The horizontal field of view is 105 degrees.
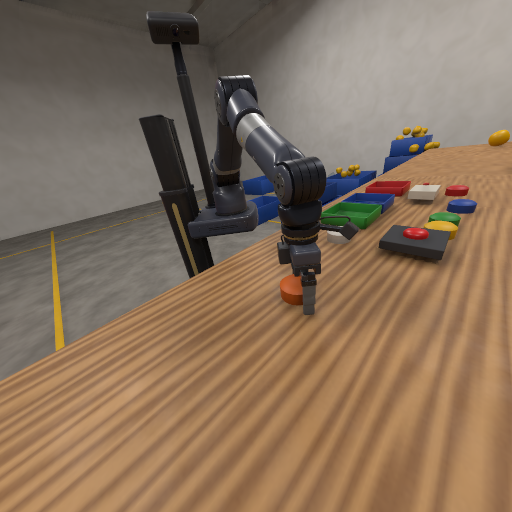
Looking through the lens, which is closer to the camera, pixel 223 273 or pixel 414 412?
pixel 414 412

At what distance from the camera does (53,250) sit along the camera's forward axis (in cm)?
350.4

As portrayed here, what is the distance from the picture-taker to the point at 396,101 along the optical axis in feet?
14.541

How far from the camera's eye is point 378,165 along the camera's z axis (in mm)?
5164

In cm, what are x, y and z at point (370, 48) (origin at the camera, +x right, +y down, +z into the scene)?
(255.5, -463.1, 437.0)

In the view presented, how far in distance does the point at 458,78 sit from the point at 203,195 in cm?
654.3

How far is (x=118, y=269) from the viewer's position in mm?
2477

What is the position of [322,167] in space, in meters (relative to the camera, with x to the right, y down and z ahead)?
(0.101, -0.134, 0.297)

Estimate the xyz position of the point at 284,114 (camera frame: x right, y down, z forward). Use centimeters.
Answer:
(92.4, -458.6, 634.7)

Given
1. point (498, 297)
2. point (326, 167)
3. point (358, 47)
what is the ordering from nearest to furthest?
point (498, 297)
point (358, 47)
point (326, 167)

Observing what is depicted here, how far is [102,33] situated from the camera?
5171mm

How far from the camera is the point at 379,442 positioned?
20.9 cm

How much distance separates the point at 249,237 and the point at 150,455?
2.653m

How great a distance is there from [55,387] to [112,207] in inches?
294.76

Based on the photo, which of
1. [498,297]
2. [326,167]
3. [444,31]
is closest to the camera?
[498,297]

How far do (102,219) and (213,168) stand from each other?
20.382 feet

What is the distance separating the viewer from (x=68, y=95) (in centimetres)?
502.1

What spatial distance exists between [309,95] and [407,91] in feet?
8.030

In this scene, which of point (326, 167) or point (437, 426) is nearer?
point (437, 426)

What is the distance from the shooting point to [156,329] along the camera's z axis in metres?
0.398

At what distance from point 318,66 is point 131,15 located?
5034 mm

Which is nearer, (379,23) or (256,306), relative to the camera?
(256,306)

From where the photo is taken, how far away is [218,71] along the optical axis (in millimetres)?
7426
